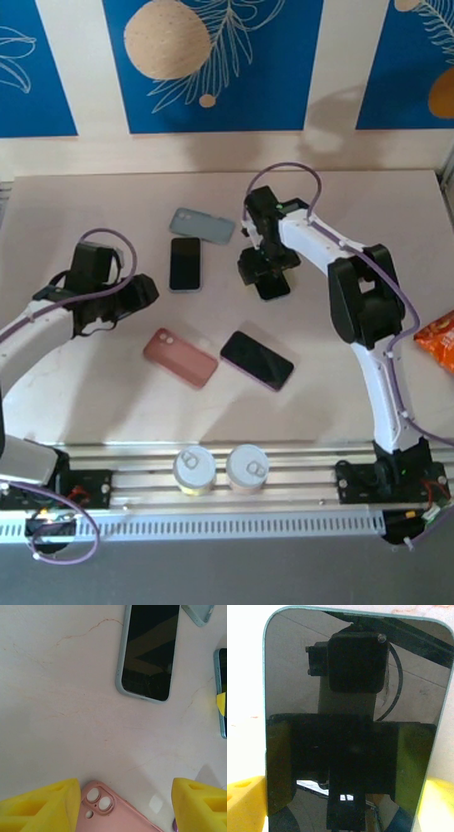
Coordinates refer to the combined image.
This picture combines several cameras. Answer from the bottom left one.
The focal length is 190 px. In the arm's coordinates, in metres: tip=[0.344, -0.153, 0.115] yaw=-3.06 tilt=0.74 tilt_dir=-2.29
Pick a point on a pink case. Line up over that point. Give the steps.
Pink case: at (109, 814)
Going straight down, the gripper lands at: (69, 759)
Gap right in the image ≈ 0.040 m
Gap up in the image ≈ -0.061 m
Image right, in the arm's axes = (cos(yaw), sin(yaw)) = (cos(-3.06), sin(-3.06)) = (-0.997, -0.082)
Image up, in the arm's axes = (-sin(yaw), cos(yaw)) = (0.082, -0.997)
Move = gap right · image right + gap up · image up = 0.040 · (-0.997, -0.082) + (-0.061) · (0.082, -0.997) = (-0.045, 0.058) m
New position = tip + move = (0.344, -0.153) + (-0.045, 0.058) = (0.299, -0.095) m
Length of the move = √((-0.045)² + 0.058²) = 0.073 m
Lined up before the move (within 0.02 m)? 0.073 ≥ 0.02, so no
